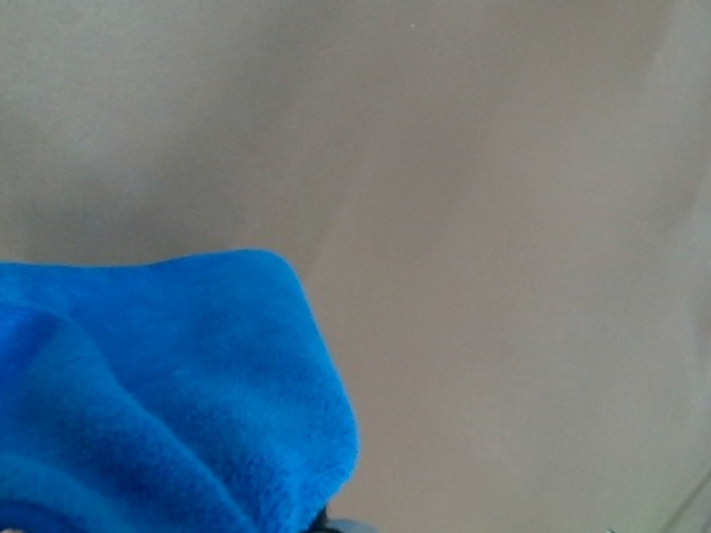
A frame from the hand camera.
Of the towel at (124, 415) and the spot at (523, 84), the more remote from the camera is the spot at (523, 84).
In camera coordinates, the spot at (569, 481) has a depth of 21.6 inches.
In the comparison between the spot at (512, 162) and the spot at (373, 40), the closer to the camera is the spot at (373, 40).
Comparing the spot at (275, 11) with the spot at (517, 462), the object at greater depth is the spot at (517, 462).
